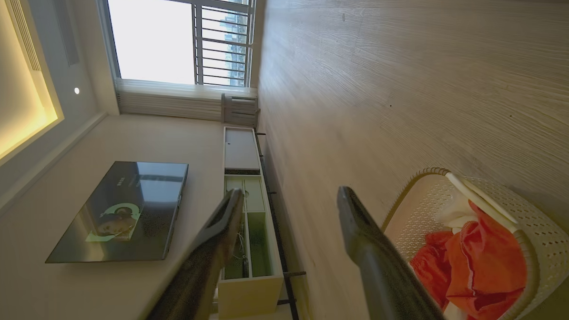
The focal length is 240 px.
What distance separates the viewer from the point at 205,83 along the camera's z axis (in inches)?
154.68

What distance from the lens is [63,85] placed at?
9.588 feet

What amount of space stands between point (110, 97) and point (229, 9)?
2217 millimetres

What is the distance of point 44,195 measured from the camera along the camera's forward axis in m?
2.143

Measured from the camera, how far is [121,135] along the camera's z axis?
316.2 cm

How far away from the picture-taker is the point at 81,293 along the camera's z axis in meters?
1.496

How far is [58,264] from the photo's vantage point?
1627mm

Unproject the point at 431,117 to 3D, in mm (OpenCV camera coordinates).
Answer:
(359, -103, 568)

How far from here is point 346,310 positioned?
38.69 inches

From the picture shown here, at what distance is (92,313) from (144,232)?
22.03 inches

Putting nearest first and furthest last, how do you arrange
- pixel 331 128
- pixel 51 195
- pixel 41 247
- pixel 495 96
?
1. pixel 495 96
2. pixel 331 128
3. pixel 41 247
4. pixel 51 195

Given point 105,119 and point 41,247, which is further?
point 105,119

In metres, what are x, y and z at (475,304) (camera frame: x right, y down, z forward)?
(0.288, 0.218, 0.346)

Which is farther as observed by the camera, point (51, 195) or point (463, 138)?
point (51, 195)

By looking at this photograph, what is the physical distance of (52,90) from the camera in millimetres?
2657

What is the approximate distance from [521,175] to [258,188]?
5.653 ft

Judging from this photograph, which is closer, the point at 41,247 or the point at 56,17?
the point at 41,247

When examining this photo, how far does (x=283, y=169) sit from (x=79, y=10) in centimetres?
346.0

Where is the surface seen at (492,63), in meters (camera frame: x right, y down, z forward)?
(0.392, -0.183, 0.427)

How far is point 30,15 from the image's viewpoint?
233.4 centimetres

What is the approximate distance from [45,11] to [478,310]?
4.291 metres

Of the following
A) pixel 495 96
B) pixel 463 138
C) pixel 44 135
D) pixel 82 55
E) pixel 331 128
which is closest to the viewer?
pixel 495 96

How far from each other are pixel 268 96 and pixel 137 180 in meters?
1.672
